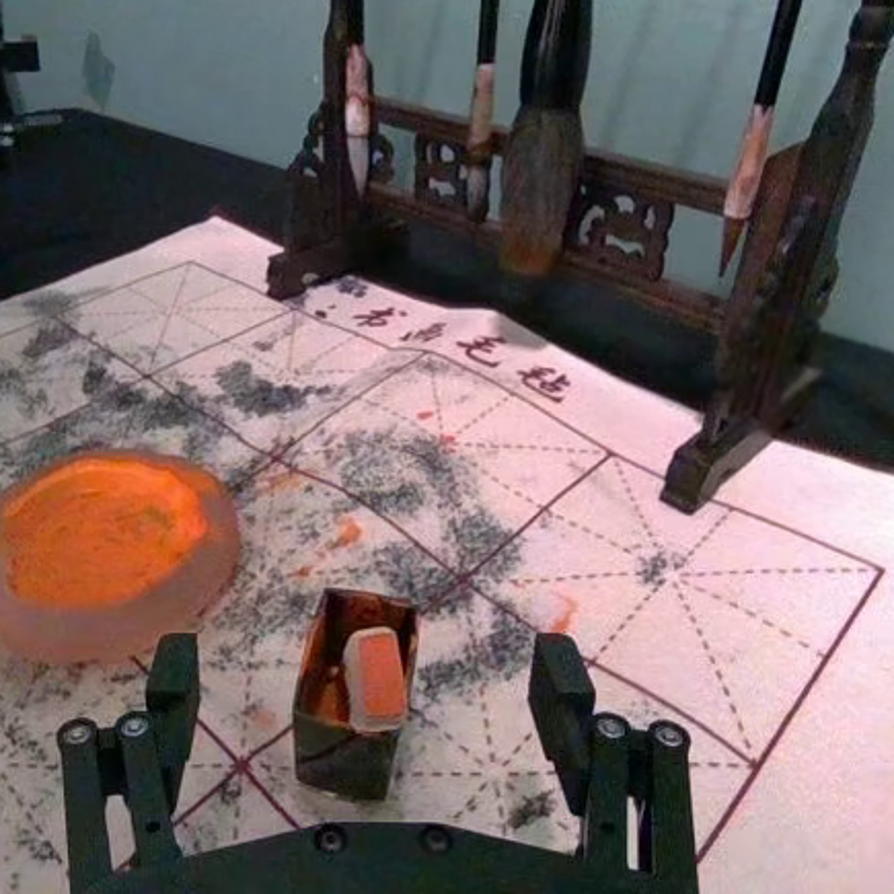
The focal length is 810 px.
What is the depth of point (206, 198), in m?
0.612
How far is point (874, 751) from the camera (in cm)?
21.7
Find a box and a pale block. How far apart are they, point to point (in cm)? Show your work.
Box: pixel (344, 757), depth ≈ 19.9 cm
Pale block: pixel (375, 681), depth ≈ 18.2 cm
Gap in the image plane ≈ 2.6 cm
Depth gap = 19.9 - 18.2 = 1.7 cm
Distance = √(gap in the image plane² + depth gap²) = √(2.6² + 1.7²) = 3.1 cm
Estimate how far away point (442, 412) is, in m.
0.351
